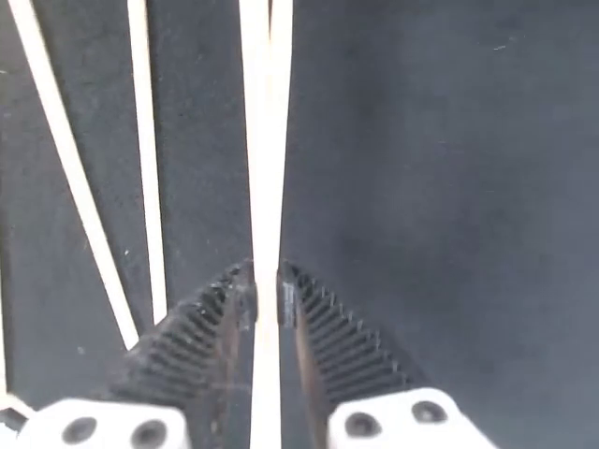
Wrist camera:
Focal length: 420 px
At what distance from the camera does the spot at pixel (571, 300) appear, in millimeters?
242 mm
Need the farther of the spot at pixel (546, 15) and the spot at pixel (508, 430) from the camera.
The spot at pixel (508, 430)
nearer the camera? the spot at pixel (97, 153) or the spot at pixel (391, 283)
The spot at pixel (97, 153)
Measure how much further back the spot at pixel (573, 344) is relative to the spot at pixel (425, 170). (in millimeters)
41 mm
